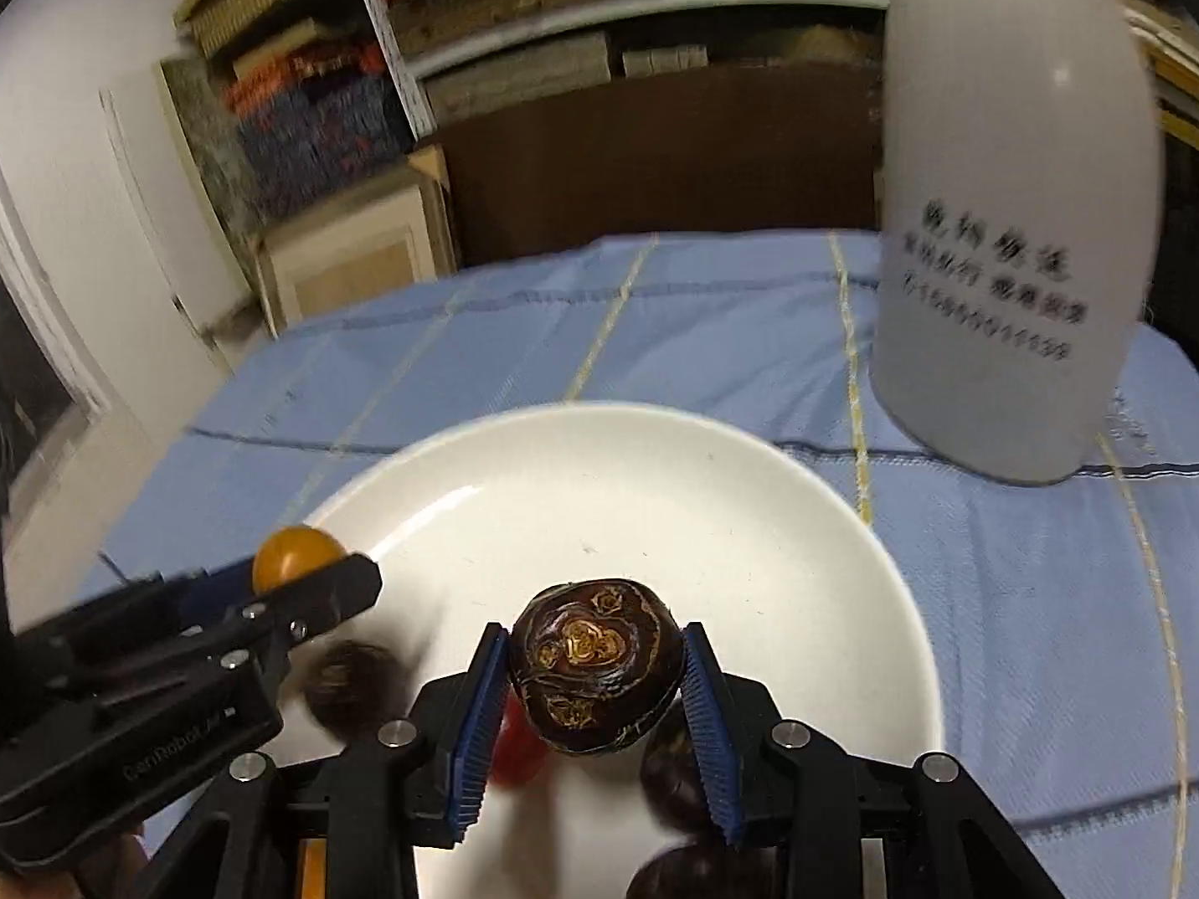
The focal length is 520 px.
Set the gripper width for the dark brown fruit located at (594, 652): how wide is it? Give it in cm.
It measures about 3.8 cm.

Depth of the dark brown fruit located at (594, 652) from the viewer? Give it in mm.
105 mm, roughly.

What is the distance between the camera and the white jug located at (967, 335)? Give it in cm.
15.7 cm from the camera.

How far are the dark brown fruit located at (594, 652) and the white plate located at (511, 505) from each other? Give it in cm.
About 12.7 cm apart.

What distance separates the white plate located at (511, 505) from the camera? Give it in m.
Close to 0.223 m.

